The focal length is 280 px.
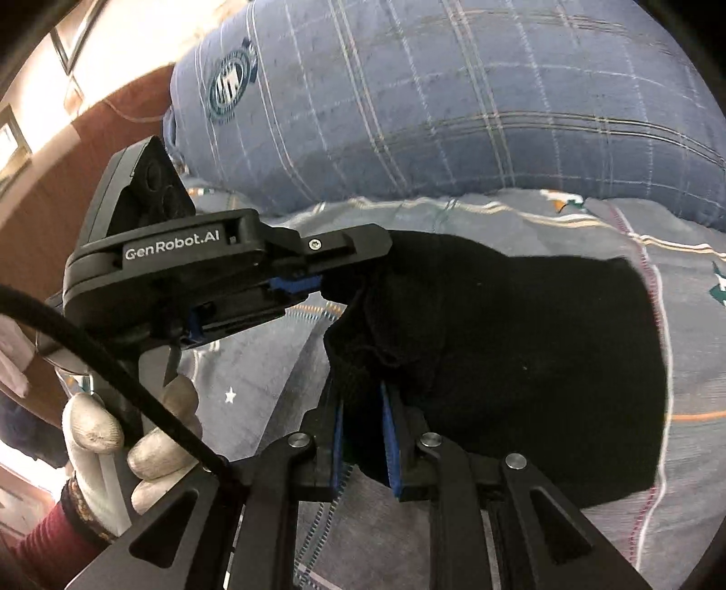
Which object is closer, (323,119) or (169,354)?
(169,354)

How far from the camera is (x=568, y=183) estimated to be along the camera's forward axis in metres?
0.261

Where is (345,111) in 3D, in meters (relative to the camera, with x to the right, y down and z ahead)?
(-0.019, -0.276, 0.315)

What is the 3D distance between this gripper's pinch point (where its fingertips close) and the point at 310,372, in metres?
0.103

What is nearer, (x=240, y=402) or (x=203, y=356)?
(x=240, y=402)

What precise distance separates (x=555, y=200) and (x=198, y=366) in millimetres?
459

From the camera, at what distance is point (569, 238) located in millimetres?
210

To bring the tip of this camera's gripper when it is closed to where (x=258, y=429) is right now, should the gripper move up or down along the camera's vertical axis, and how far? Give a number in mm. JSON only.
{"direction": "down", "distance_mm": 63}

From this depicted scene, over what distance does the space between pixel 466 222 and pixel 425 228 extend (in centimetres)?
4.7

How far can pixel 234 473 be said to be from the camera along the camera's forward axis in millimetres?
63

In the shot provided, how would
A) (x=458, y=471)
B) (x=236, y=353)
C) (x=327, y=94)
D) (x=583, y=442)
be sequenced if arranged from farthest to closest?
(x=327, y=94), (x=236, y=353), (x=583, y=442), (x=458, y=471)

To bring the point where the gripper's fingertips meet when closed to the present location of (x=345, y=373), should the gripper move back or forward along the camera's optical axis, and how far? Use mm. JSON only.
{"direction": "back", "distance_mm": 22}

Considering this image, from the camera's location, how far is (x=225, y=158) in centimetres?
42.6

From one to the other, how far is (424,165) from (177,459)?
39.3 centimetres

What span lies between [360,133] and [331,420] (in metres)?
0.371

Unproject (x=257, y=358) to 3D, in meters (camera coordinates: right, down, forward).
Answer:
(-0.099, 0.046, 0.258)

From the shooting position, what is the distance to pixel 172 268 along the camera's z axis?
6.9 centimetres

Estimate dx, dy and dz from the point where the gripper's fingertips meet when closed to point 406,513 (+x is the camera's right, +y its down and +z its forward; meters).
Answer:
(0.028, 0.089, 0.009)

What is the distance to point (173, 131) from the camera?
0.434 meters

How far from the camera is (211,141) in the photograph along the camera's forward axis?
1.350 ft

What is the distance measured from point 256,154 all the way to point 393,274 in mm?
416

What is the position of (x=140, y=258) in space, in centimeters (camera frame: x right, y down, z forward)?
(-6.7, -1.6, 6.5)

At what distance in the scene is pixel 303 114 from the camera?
33.4 centimetres

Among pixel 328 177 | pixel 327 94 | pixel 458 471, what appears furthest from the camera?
pixel 328 177

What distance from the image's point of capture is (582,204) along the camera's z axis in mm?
237

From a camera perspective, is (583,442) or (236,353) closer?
(583,442)

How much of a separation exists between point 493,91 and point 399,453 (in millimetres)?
375
